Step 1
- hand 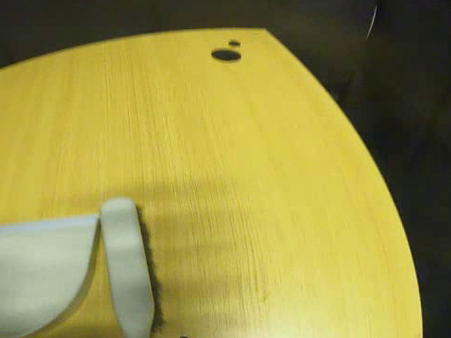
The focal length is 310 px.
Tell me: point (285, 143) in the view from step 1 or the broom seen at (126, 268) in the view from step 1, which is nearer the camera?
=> The broom seen at (126, 268) in the view from step 1.
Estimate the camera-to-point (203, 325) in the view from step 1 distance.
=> 24 cm.
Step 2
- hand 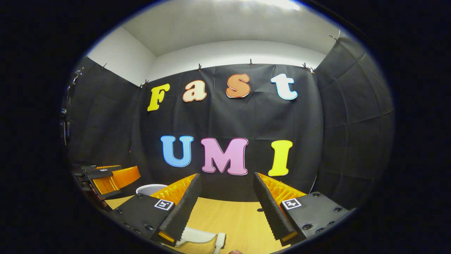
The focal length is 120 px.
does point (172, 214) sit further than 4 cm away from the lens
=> Yep.
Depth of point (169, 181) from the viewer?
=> 76 cm.
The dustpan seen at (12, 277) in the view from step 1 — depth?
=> 24 cm.
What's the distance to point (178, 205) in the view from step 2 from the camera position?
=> 7 cm.
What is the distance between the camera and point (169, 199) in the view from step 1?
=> 32 cm.
